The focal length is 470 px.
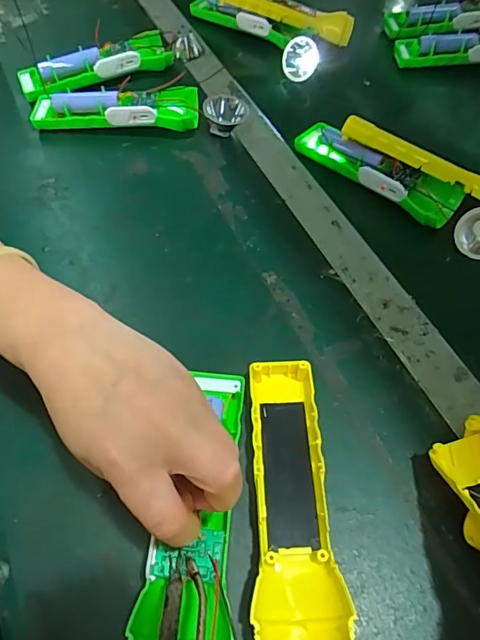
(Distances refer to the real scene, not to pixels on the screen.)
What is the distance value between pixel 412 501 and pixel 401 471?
1.9 cm

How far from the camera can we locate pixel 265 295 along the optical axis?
1.238ft

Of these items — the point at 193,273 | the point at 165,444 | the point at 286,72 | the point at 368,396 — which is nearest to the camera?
the point at 165,444

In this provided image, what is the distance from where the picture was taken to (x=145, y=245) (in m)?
0.400

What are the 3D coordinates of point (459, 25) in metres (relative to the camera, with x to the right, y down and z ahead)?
(0.274, -0.368, 0.585)

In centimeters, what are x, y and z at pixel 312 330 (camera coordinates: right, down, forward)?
(5.6, 0.8, 36.1)

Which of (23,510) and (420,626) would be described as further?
(23,510)

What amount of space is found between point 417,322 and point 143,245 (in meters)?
0.233

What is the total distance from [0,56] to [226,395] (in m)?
0.492

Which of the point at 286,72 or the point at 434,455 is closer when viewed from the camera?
the point at 434,455

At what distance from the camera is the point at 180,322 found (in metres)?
0.359

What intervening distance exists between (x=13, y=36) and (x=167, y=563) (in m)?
0.607

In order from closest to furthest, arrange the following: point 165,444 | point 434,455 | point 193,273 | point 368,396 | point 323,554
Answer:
point 165,444
point 323,554
point 434,455
point 368,396
point 193,273

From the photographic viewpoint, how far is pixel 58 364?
228 millimetres

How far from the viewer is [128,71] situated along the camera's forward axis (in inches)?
20.07

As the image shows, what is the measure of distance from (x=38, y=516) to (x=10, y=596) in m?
0.043

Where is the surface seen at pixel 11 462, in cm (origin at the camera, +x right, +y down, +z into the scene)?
(-14.9, 9.3, 30.5)

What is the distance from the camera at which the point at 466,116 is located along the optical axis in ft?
2.324

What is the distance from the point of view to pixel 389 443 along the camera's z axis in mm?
314

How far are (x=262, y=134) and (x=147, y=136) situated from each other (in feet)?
0.385

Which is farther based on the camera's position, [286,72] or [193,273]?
[286,72]

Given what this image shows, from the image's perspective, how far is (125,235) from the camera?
0.406 meters

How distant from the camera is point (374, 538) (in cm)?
28.3
